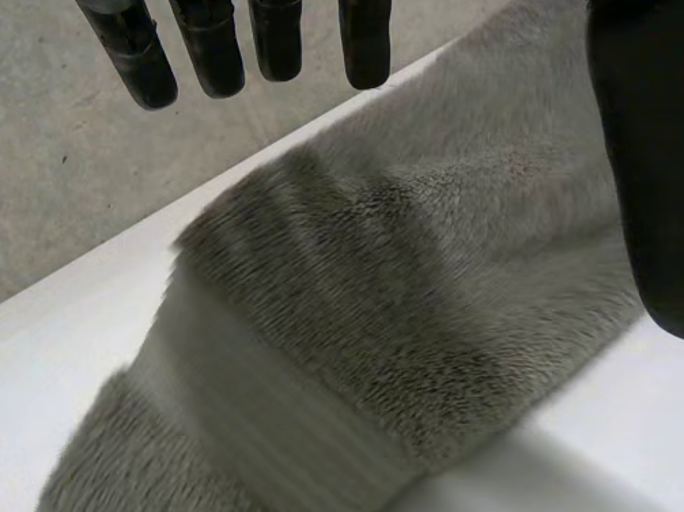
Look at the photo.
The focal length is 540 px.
**I'd like the distance from the camera to the spot at column 101, row 184.
[1] 129.3 cm
[2] 62.2 cm
[3] 89.6 cm
[4] 186.4 cm**
2

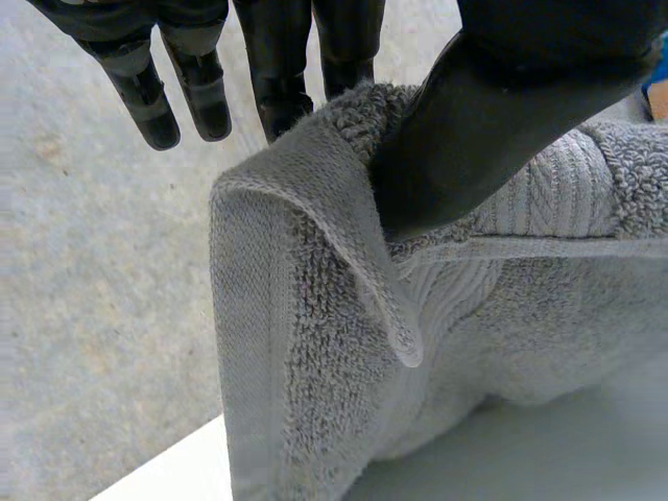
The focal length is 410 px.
**I'd like the distance from the camera to the spot at column 187, row 306.
[1] 56.4 cm
[2] 39.8 cm**
1

